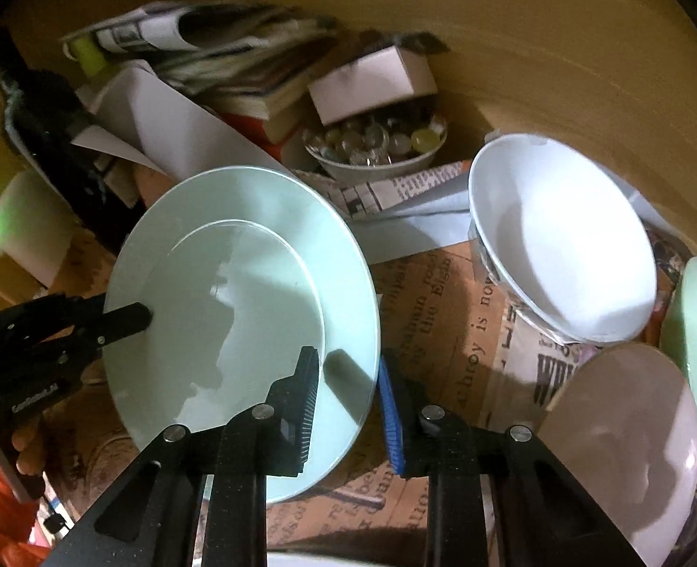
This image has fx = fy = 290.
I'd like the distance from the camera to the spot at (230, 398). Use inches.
5.9 inches
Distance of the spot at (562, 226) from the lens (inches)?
6.5 inches
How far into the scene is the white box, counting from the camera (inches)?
5.8 inches
